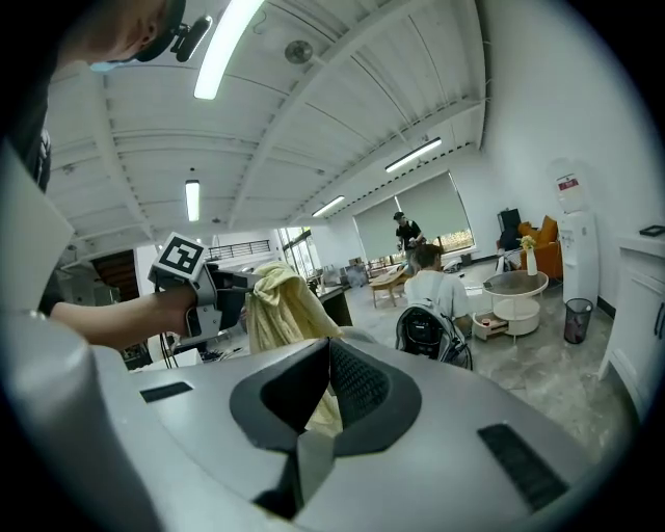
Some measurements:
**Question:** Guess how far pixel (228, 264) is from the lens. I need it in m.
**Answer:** 4.19 m

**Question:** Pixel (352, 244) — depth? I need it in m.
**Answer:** 5.08 m

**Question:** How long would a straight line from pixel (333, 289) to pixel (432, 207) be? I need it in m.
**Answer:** 3.83 m

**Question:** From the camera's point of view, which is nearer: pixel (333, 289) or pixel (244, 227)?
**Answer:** Pixel (333, 289)

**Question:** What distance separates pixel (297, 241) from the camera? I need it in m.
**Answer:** 5.02 m

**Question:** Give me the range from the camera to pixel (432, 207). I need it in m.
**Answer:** 3.74 m

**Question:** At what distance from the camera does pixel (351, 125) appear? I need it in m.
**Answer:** 1.85 m

